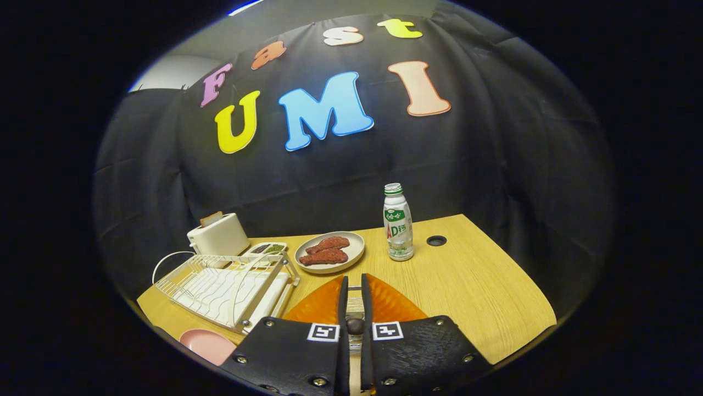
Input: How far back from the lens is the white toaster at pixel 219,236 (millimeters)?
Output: 478 mm
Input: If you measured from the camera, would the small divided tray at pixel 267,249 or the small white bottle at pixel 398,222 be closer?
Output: the small white bottle
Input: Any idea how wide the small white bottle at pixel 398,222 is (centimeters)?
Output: 6 cm
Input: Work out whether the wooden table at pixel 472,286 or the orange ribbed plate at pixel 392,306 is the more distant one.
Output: the wooden table
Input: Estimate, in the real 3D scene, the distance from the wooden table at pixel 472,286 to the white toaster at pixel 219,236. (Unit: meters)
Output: 0.72 m
